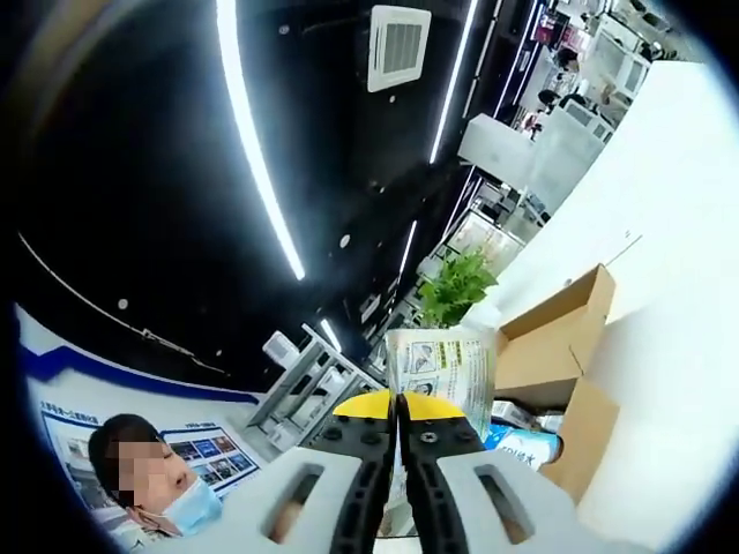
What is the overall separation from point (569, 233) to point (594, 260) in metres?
0.230

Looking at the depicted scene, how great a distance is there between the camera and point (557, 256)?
0.538 meters

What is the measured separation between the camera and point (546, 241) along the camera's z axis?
0.702 meters

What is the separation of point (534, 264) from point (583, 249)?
320 mm

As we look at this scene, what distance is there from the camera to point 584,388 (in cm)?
12.2

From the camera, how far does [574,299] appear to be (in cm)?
22.0

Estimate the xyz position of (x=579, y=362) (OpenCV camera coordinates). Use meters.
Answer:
(0.164, 0.070, 0.154)

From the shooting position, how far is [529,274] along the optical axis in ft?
2.320

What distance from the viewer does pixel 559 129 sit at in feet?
2.092

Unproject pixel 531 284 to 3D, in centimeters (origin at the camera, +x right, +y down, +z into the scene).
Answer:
(42.2, 0.8, 63.3)

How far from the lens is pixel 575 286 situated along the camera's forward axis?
21.4cm

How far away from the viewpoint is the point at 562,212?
0.653 meters

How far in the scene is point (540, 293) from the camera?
20.52 inches

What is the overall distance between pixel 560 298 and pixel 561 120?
2.851ft

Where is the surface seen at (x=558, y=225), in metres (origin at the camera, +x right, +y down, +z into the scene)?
(0.559, -0.186, 0.648)

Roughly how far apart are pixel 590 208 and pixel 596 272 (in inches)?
16.64
